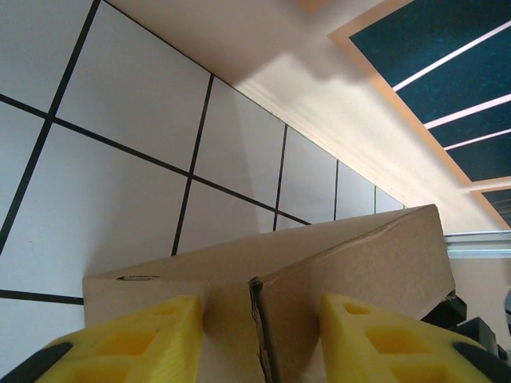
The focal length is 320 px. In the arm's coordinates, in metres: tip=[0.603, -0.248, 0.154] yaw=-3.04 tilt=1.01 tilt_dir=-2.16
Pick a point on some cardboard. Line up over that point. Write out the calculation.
Cardboard: pixel (261, 283)
Going straight down, the gripper lands at: (258, 308)
Error right in the image ≈ -0.010 m
Error up in the image ≈ 0.007 m
Image right, in the arm's axes = (cos(yaw), sin(yaw)) = (cos(-3.04), sin(-3.04)) = (-0.995, -0.101)
Image up, in the arm's axes = (-sin(yaw), cos(yaw)) = (0.101, -0.995)
Move = error right × image right + error up × image up = -0.010 × (-0.995, -0.101) + 0.007 × (0.101, -0.995) = (0.011, -0.006) m
Target = tip + move = (0.603, -0.248) + (0.011, -0.006) = (0.614, -0.254) m
Distance to move = √(0.011² + (-0.006)²) = 0.013 m
Lined up already (within 0.02 m)? 0.013 < 0.02, so yes
